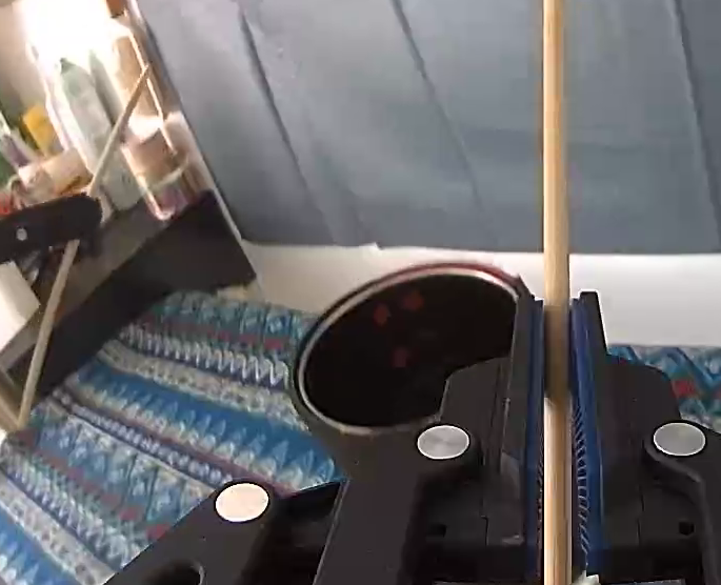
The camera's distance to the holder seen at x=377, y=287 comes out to 0.30 meters.
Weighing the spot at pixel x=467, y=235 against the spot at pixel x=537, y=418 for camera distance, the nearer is the spot at pixel x=537, y=418.
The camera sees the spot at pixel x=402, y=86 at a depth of 0.51 meters.
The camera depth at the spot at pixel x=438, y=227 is 0.60 meters.
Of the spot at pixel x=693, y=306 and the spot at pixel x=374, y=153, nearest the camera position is the spot at pixel x=693, y=306.
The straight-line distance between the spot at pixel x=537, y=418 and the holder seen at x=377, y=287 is 0.21 meters.
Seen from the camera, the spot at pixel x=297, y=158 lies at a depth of 0.65 meters.
